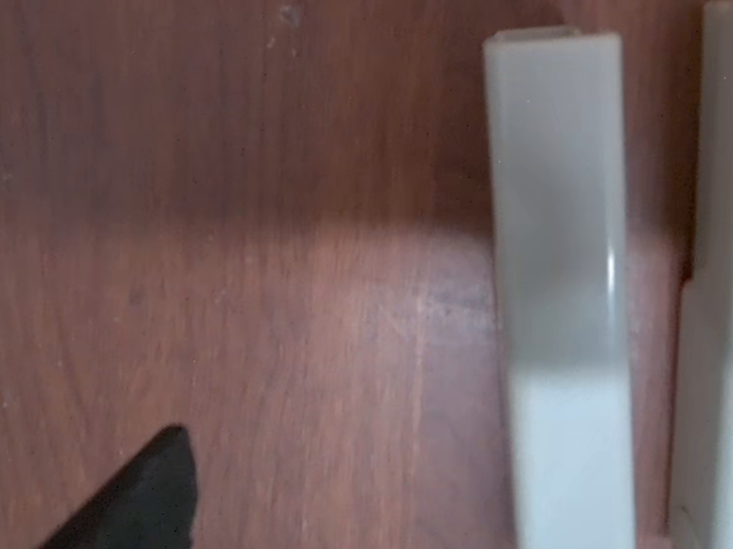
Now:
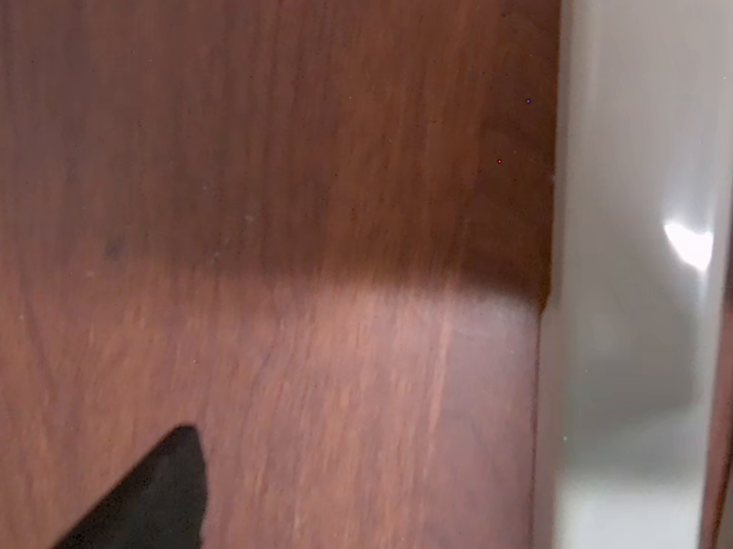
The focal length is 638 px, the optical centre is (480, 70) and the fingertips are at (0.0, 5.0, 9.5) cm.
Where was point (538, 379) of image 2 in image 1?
[501, 379]
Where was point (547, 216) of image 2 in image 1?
[492, 241]
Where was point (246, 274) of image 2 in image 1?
[249, 308]
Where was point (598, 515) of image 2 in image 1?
[553, 494]
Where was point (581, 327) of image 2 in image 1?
[522, 340]
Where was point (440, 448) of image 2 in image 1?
[424, 447]
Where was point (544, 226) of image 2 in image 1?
[491, 248]
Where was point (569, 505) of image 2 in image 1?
[528, 487]
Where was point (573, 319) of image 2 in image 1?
[515, 334]
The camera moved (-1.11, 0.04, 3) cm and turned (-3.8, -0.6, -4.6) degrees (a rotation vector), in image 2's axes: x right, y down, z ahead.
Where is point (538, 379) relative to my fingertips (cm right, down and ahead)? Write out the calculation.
Same point in image 1: (501, 379)
Lens distortion: small
Without the rotation = (501, 379) rotated by (3.8, 0.6, 4.6) degrees = (485, 329)
Shift in x = 485 - 538 = -53 px
Pixels from centre = 485 - 480 = 5 px
Depth = (focal length * move right - pixels from centre * move ahead) / shift = (638 * (-1.11) - 5 * 3) / (-53) = (-708.18 - 15) / (-53) = -723.18 / (-53) = 13.6 cm
Right of the camera: about 1.2 cm
Down from the camera: about 6.2 cm
Offset = (right, down, depth) - fingertips = (1.2, 6.2, 13.6) - (0.0, 5.0, 9.5) = (1.2, 1.2, 4.1) cm
Is that point where the fingertips would close? no
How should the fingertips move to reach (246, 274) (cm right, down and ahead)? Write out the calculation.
Same point in image 1: (249, 308)
Lens distortion: small, but non-square pixels can throw off triangulation
Depth by eye: about 13.5 cm
Right of the camera: about -5.0 cm
Down from the camera: about 4.1 cm
Offset = (right, down, depth) - fingertips = (-5.0, 4.1, 13.5) - (0.0, 5.0, 9.5) = (-5.0, -0.9, 4.0) cm
Is that point where the fingertips would close? no
